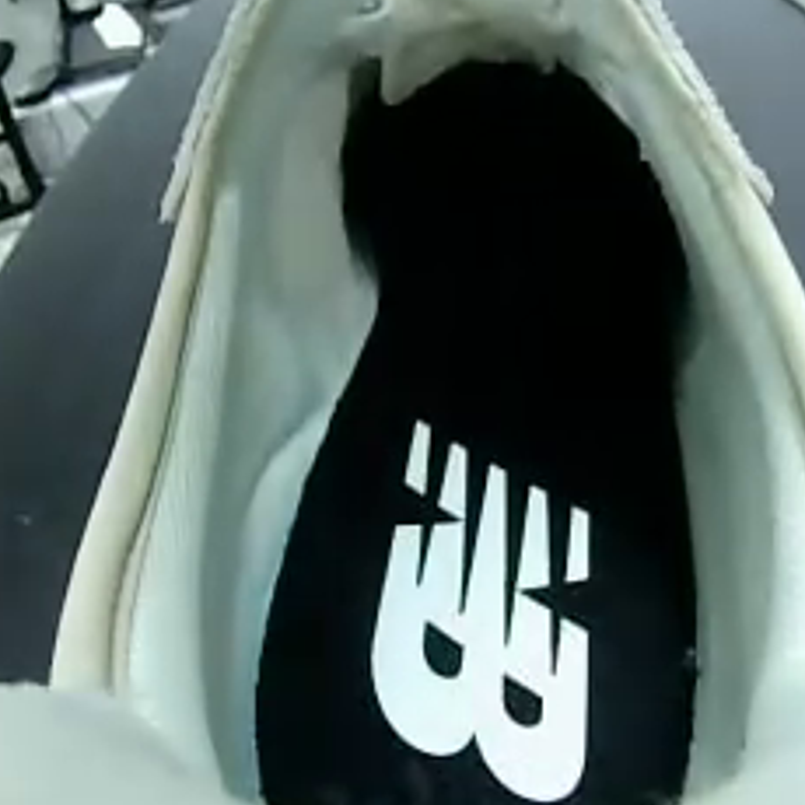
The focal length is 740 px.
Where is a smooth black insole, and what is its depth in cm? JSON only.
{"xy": [481, 621], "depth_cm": 10.0}
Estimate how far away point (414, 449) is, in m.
0.117
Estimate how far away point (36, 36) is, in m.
1.617
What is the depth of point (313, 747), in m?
0.088
